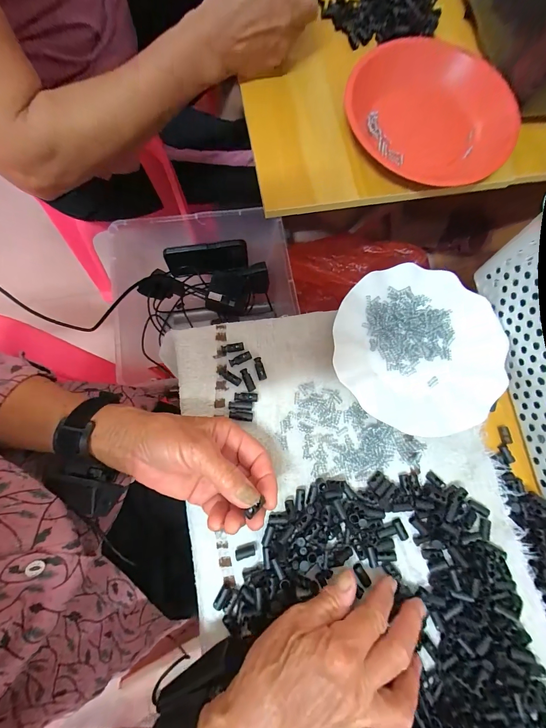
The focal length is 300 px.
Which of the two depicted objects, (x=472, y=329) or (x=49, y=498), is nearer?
(x=49, y=498)

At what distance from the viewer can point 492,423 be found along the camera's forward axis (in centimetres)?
32.9

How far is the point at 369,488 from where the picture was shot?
299 mm

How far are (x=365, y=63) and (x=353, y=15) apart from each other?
0.405 feet

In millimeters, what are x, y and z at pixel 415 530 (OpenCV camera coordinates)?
(142, 166, 297)

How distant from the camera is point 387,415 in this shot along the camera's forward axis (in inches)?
11.85

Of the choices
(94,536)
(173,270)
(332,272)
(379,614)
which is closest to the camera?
(379,614)

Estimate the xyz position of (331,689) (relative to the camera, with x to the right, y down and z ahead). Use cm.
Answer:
(4.0, 22.1, 20.2)

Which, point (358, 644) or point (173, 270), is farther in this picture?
point (173, 270)

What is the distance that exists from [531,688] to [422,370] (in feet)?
0.916

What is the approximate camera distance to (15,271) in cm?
94.1

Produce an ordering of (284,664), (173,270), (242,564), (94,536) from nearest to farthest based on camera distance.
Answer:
(284,664)
(242,564)
(94,536)
(173,270)

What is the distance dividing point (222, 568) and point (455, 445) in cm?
26.7

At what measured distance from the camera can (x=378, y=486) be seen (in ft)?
0.977

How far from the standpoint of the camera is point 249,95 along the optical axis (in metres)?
0.389

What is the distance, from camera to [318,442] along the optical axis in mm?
309

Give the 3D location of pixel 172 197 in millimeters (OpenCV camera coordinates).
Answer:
(-166, -276, 493)

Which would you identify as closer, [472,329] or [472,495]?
[472,495]

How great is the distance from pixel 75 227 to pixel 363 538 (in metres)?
0.695

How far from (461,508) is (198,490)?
0.841 ft

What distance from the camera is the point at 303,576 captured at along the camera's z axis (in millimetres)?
280

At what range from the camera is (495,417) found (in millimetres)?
331

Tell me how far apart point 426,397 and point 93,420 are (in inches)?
12.84
